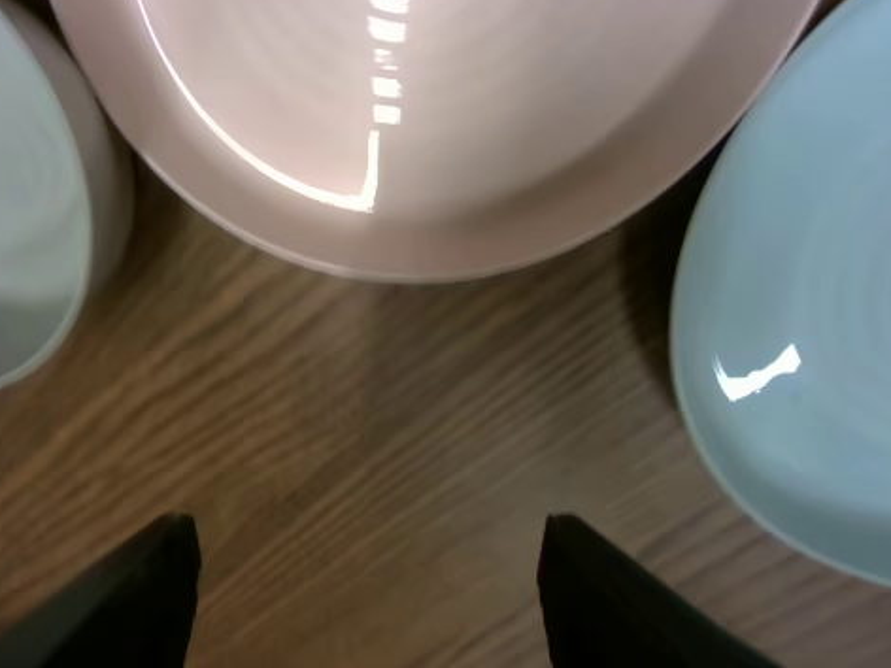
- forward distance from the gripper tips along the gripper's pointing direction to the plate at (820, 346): 85 mm
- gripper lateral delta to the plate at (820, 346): right: 132 mm
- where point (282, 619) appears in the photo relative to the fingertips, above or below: below
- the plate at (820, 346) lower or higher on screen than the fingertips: higher
